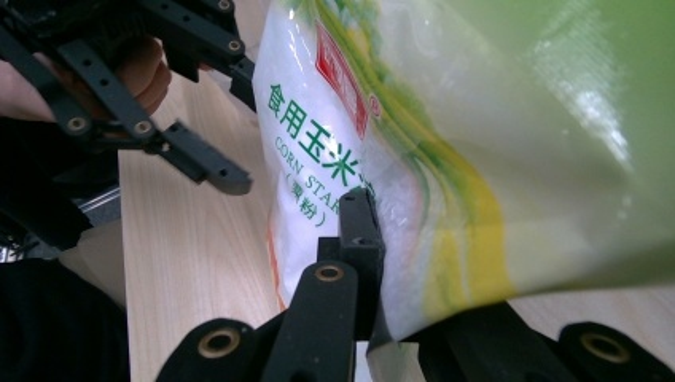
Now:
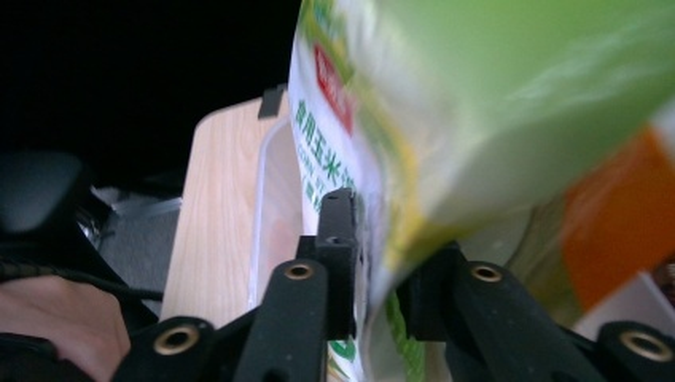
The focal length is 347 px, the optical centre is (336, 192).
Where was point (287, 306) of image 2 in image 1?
on the gripper
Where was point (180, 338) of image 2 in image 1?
on the gripper
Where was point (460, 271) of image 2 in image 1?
on the gripper
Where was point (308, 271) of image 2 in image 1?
on the gripper
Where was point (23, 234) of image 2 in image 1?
out of view
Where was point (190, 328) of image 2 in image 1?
on the gripper
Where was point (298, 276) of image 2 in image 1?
on the gripper
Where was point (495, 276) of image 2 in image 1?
on the gripper
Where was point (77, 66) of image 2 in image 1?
out of view
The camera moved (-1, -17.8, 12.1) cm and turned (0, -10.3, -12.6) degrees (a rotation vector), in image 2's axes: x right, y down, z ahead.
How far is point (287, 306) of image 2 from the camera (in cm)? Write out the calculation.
In image 1: it moves with the camera, so can't triangulate
Depth ≈ 6.0 cm
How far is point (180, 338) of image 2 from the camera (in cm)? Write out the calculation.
In image 1: it moves with the camera, so can't triangulate
Depth ≈ 5.7 cm
